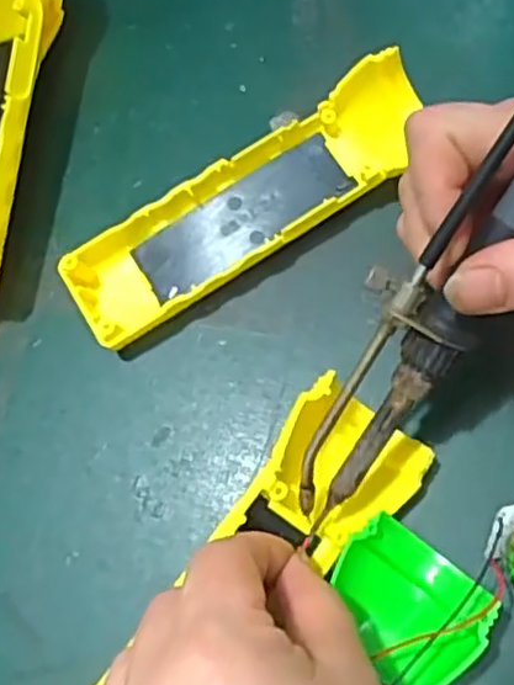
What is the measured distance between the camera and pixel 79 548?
30.1 cm

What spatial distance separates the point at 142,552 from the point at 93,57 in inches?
8.87

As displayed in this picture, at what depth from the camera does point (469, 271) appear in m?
0.214

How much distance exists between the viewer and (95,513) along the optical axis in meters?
0.304

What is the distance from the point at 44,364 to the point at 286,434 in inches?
4.42

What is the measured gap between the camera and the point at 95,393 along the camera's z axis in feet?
1.035

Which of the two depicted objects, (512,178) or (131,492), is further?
(131,492)

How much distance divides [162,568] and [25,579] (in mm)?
48

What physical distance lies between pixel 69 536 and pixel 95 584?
0.064ft

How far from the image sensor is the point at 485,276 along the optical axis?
21.3 cm

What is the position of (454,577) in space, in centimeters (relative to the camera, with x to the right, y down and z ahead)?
(6.8, 7.9, 27.0)

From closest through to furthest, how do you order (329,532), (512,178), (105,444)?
(512,178), (329,532), (105,444)

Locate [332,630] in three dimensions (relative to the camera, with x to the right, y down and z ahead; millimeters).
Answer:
(22, 78, 227)

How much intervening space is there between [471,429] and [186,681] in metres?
0.138

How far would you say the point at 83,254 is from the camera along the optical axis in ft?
1.038

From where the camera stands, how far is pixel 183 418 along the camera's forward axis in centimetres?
30.6

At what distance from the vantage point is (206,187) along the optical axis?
1.043ft

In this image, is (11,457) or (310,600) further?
(11,457)

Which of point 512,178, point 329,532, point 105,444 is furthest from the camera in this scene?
point 105,444

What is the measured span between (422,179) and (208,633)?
135 millimetres

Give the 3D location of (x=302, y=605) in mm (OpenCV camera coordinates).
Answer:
(15, 75, 239)

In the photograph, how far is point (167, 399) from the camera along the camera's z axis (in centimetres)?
30.9
